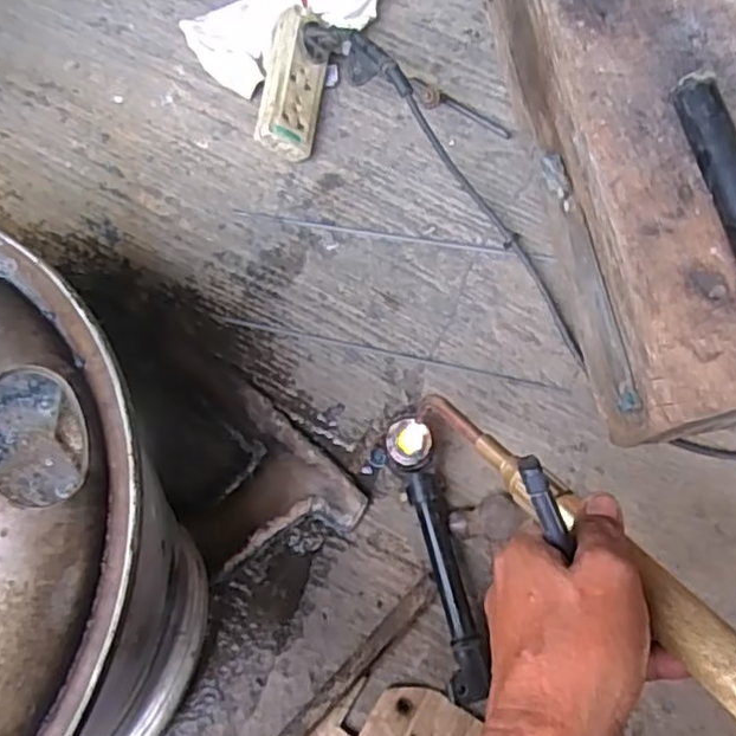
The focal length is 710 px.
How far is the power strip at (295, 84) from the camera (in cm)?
64.3
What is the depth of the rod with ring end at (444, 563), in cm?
52.2
